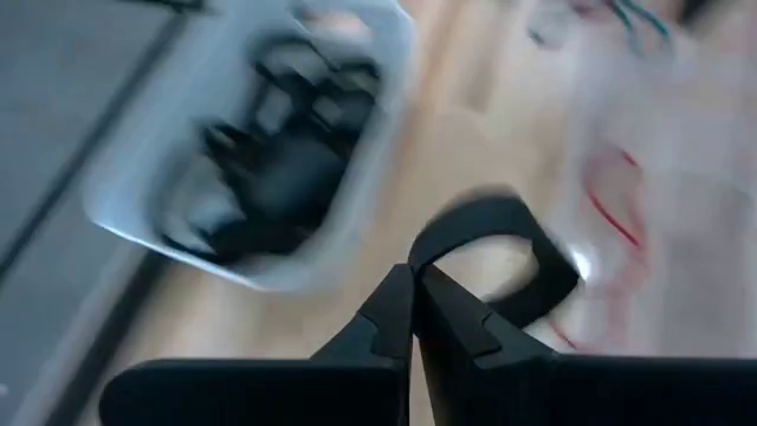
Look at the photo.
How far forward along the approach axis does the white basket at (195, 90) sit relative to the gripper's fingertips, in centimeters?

roughly 18.0 centimeters

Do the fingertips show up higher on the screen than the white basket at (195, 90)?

no

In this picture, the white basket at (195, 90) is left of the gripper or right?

left

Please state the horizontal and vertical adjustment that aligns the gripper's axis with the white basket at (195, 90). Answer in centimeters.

left by 13.9 centimeters, up by 4.8 centimeters

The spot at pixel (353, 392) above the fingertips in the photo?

no

